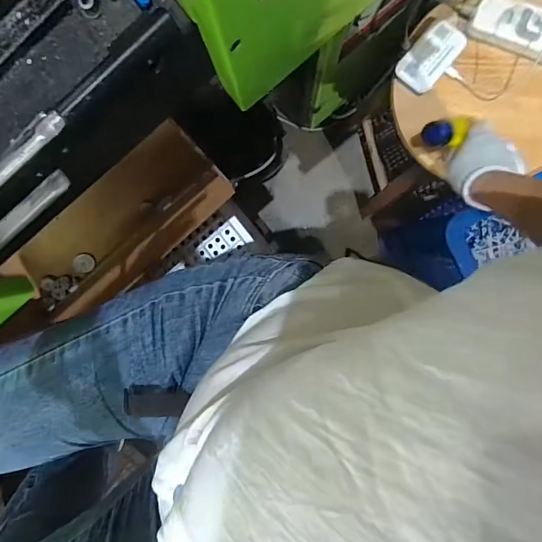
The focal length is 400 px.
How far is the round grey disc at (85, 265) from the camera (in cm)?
84.4
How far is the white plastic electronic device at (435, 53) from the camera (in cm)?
59.8
